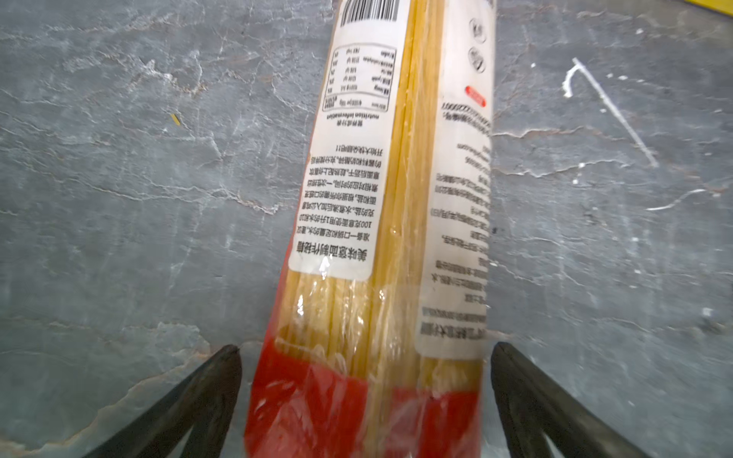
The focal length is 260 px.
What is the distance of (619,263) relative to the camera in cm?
12.4

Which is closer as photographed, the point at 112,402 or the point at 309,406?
the point at 309,406

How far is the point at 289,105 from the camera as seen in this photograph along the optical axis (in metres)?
0.141

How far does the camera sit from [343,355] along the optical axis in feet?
0.257

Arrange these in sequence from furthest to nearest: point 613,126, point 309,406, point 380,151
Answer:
1. point 613,126
2. point 380,151
3. point 309,406

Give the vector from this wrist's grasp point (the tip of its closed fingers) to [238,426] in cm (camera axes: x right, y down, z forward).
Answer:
(-5.3, 3.1, 1.4)

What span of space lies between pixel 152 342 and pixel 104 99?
0.126m

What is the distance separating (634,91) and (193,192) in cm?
24.5

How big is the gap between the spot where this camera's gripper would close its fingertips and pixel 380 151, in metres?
0.074

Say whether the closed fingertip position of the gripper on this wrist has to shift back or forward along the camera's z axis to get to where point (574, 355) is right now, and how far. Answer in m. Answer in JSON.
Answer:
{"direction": "forward", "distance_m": 0.021}

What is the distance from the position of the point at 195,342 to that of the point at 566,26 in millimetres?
256

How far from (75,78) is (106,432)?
0.561 feet

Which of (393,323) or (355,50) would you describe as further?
(355,50)

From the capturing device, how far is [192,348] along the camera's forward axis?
0.376ft

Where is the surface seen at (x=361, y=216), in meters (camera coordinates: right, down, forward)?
(-0.002, 0.000, 0.091)

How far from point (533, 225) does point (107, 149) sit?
8.76 inches

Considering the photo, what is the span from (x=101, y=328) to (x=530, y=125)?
0.755 feet

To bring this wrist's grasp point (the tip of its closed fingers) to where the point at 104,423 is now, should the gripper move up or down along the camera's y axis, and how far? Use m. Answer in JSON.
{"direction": "down", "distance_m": 0.030}

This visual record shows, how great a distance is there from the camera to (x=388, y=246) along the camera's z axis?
9.1cm

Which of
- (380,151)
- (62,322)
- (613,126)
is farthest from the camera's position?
(613,126)

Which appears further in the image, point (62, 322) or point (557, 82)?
point (557, 82)

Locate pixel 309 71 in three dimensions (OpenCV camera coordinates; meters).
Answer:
(-0.032, -0.078, 0.146)

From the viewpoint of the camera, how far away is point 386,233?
0.301 ft

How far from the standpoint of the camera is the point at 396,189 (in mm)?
94

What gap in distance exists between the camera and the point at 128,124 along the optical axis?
0.139 m

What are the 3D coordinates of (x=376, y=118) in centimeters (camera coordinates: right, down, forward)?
(0.4, -3.6, 9.9)

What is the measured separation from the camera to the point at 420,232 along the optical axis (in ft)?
0.305
